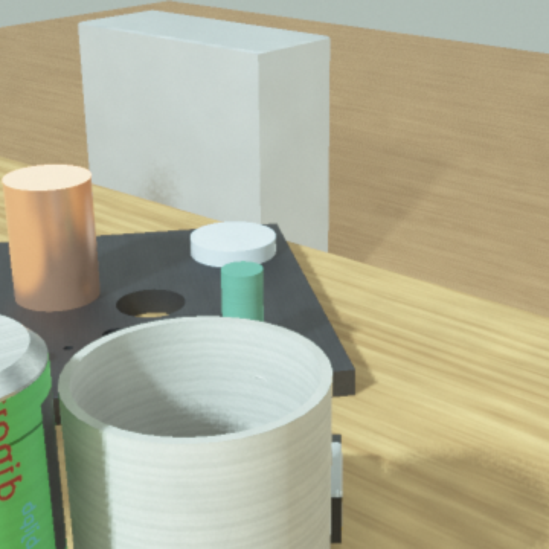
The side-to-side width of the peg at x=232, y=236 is 0.05 metres.
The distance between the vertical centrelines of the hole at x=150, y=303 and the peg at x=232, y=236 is 0.09 metres.
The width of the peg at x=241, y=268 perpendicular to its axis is 0.02 metres.
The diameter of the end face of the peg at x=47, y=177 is 0.05 metres.
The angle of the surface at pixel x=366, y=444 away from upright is 90 deg.
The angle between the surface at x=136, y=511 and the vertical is 0 deg.
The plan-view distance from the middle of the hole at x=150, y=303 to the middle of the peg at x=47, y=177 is 0.05 metres.
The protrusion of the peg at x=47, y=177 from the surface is 0.07 metres.
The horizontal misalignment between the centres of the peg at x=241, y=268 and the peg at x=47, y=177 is 0.13 metres.
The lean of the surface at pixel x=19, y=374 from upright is 45 deg.
